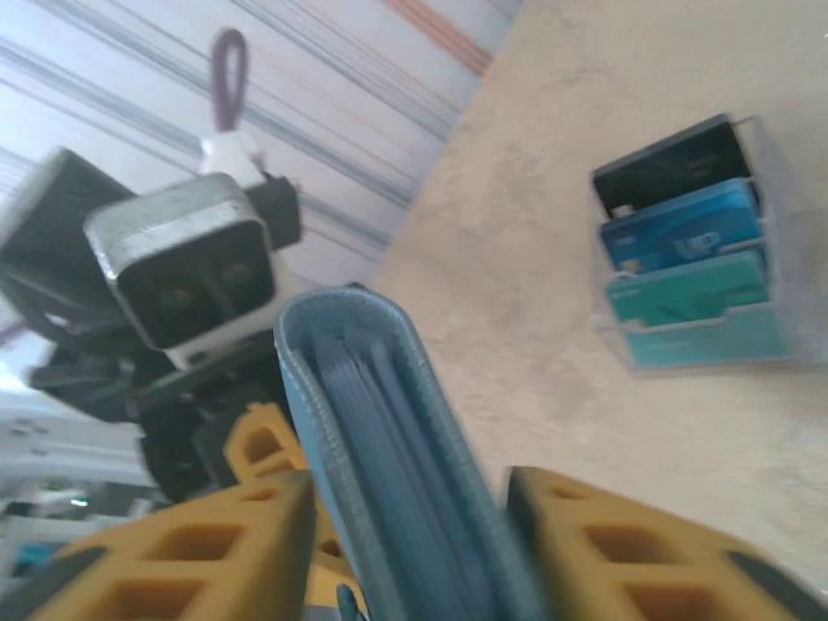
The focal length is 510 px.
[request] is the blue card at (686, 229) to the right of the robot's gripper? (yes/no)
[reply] yes
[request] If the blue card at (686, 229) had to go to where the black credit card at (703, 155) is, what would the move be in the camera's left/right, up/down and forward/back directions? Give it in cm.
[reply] right 0.6 centimetres, up 3.9 centimetres and back 0.7 centimetres
